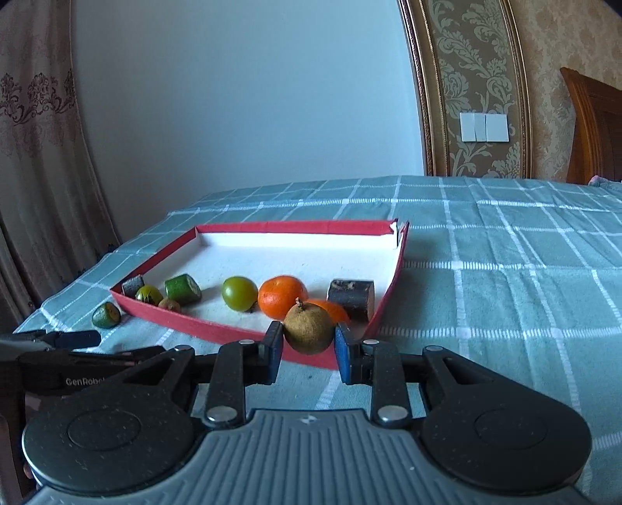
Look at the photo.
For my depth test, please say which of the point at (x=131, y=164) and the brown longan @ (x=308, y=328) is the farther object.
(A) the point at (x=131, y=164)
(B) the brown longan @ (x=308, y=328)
(A)
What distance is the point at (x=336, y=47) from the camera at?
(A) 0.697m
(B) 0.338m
(A)
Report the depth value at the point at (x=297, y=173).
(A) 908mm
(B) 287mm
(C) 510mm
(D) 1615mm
(A)
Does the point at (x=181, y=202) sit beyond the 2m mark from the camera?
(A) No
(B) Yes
(A)
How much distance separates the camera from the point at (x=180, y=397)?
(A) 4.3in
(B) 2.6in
(B)
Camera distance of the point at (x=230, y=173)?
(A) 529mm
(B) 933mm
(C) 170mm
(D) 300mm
(B)
